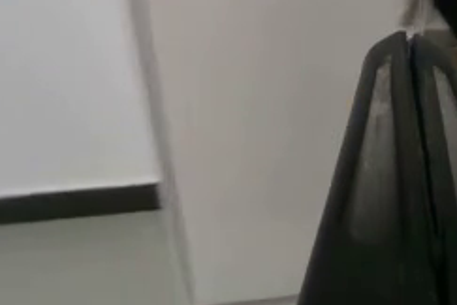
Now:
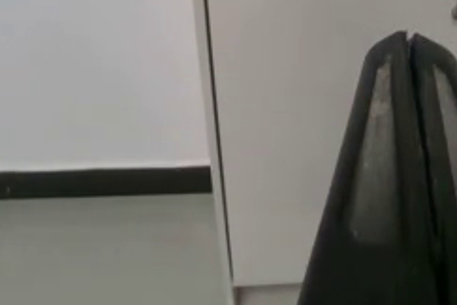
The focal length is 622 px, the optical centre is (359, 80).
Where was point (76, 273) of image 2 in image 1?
[27, 304]
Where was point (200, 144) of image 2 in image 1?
[145, 160]
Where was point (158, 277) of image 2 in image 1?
[116, 301]
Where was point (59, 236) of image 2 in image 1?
[7, 265]
